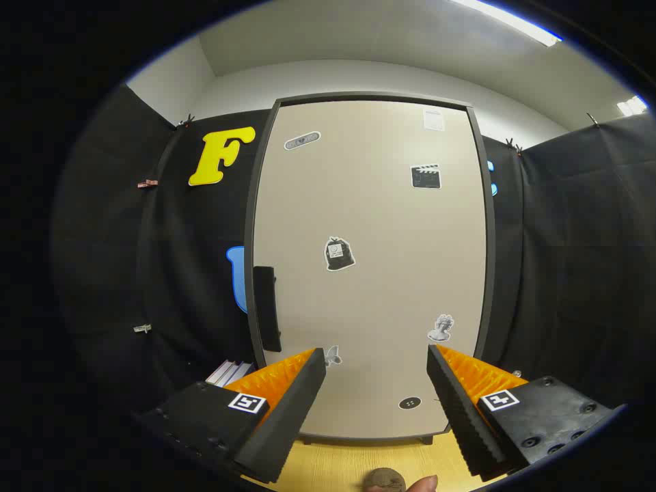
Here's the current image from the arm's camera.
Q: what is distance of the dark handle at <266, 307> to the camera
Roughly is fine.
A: 0.32 m.
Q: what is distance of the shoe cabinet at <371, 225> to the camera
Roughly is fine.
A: 0.30 m.
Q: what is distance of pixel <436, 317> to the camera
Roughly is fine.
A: 0.28 m.
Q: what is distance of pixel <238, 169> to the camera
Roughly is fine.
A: 0.81 m.
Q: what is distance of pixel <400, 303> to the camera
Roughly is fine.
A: 0.29 m.
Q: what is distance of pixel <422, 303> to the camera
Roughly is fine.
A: 0.28 m.
